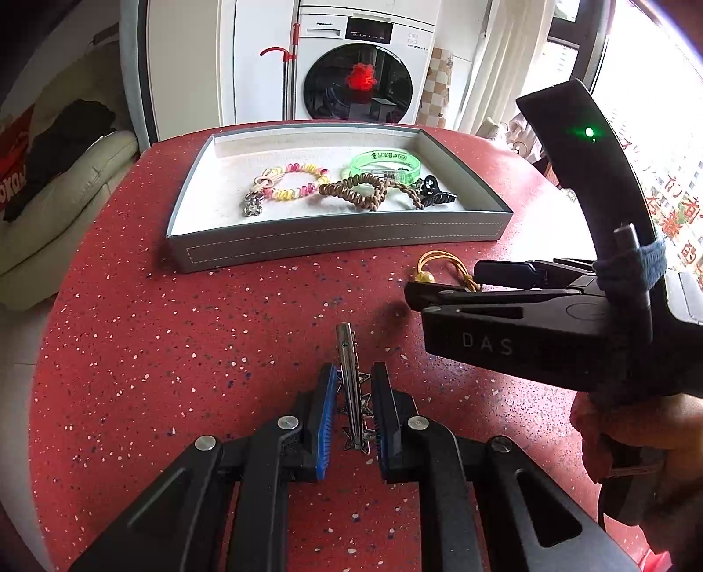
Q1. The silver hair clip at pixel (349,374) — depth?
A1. 112 mm

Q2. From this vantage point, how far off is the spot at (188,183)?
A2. 189 mm

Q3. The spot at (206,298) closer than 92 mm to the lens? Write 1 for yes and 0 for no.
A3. 0

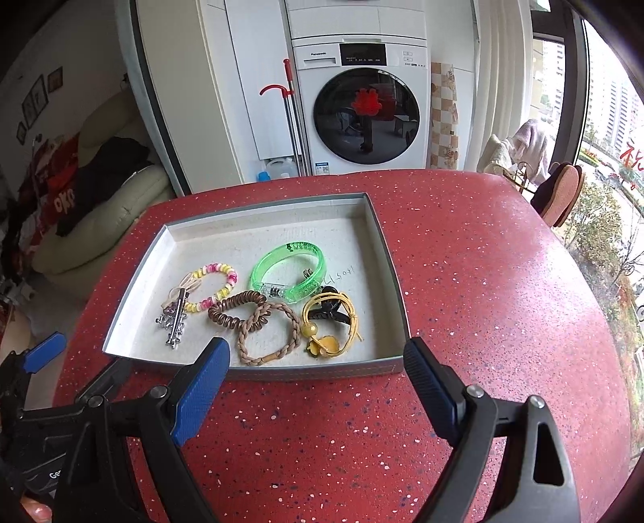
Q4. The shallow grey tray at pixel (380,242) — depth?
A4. 239 mm

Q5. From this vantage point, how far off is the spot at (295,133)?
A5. 883 mm

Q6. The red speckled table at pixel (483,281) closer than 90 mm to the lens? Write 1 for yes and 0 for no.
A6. 0

